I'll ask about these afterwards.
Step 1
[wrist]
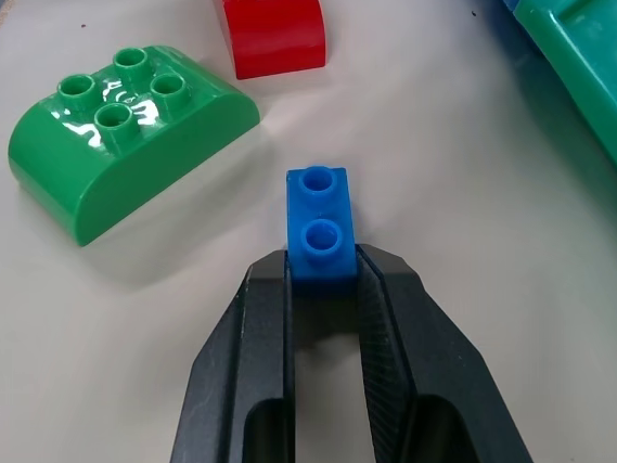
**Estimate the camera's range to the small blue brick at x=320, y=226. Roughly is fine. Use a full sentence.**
The estimated depth of the small blue brick at x=320, y=226 from the camera is 0.09 m.

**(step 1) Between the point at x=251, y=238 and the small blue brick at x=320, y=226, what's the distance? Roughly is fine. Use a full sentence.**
As the crow flies, the point at x=251, y=238 to the small blue brick at x=320, y=226 is 0.03 m.

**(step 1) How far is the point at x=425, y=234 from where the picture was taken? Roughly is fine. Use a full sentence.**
The distance from the camera to the point at x=425, y=234 is 0.11 m.

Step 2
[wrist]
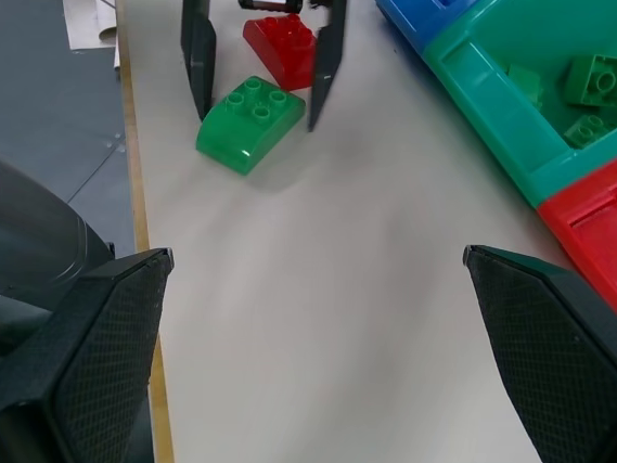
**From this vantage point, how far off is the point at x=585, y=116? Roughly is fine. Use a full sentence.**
The camera's distance to the point at x=585, y=116 comes out to 0.25 m.

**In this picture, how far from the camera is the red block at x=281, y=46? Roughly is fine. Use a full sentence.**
Looking through the camera, the red block at x=281, y=46 is about 0.25 m away.

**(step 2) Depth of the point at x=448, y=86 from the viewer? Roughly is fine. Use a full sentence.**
The point at x=448, y=86 is at a depth of 0.25 m.

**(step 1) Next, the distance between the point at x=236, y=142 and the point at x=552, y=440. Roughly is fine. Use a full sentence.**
The actual distance between the point at x=236, y=142 and the point at x=552, y=440 is close to 0.11 m.

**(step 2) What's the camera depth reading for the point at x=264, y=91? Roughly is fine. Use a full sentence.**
The point at x=264, y=91 has a depth from the camera of 0.23 m.

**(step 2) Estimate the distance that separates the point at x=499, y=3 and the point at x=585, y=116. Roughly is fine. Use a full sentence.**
distance from the point at x=499, y=3 to the point at x=585, y=116 is roughly 0.08 m

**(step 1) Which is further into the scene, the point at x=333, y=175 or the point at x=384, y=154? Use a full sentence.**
Comparing how far the point at x=333, y=175 and the point at x=384, y=154 are from the camera, the farther is the point at x=384, y=154.

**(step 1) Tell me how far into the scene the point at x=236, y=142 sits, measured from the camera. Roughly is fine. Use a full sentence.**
The z-distance from the camera to the point at x=236, y=142 is 0.13 m.

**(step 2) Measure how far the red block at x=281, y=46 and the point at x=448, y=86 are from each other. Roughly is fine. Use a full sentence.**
Measured point to point, the red block at x=281, y=46 and the point at x=448, y=86 are 0.10 m apart.

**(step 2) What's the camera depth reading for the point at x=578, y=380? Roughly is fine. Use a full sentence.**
The camera sees the point at x=578, y=380 at a depth of 0.06 m.

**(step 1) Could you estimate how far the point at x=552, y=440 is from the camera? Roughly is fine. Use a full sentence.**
The point at x=552, y=440 is at a depth of 0.09 m.

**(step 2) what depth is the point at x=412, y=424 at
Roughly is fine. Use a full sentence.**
The range from the camera to the point at x=412, y=424 is 0.17 m.

